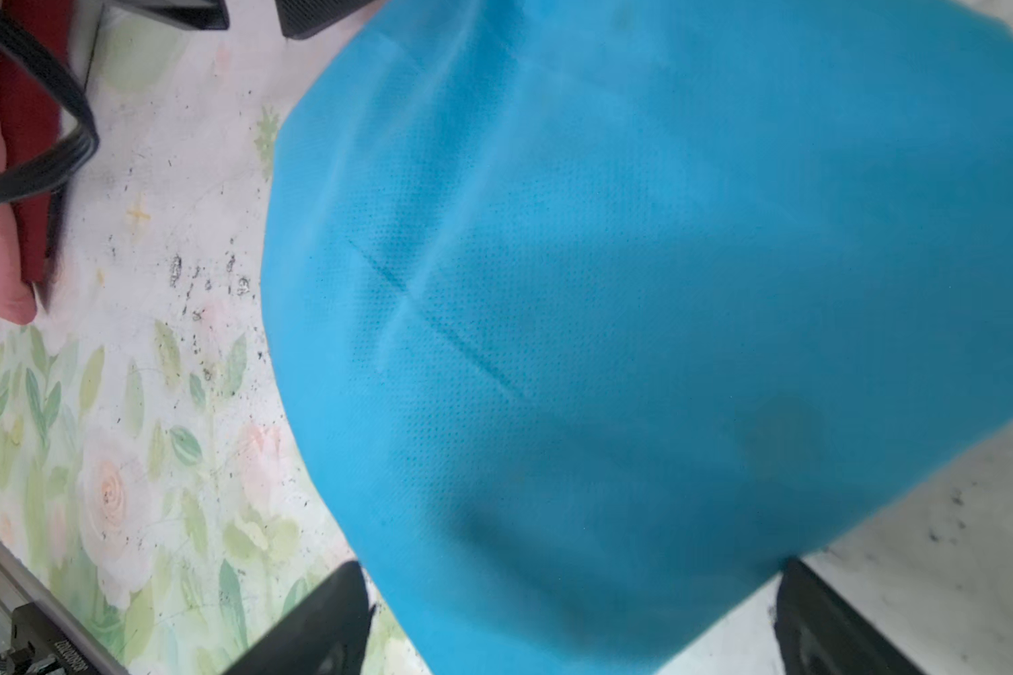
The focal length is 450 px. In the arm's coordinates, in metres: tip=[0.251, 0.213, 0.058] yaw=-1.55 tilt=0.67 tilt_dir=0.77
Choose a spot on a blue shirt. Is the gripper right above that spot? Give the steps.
Blue shirt: at (636, 251)
Spot straight below the gripper: (642, 504)
Error right in the image ≈ 0.007 m
Error up in the image ≈ 0.068 m
Image right, in the arm's axes = (cos(yaw), sin(yaw)) = (cos(-1.55), sin(-1.55)) = (0.021, -1.000)
Image up, in the arm's axes = (-sin(yaw), cos(yaw)) = (1.000, 0.021)
Move = error right · image right + error up · image up = 0.007 · (0.021, -1.000) + 0.068 · (1.000, 0.021) = (0.068, -0.006) m
Target = tip + move = (0.251, 0.213) + (0.068, -0.006) = (0.319, 0.207) m
Distance to move = √(0.068² + (-0.006)²) = 0.068 m
Lined up (within 0.02 m)? 0.068 ≥ 0.02, so no
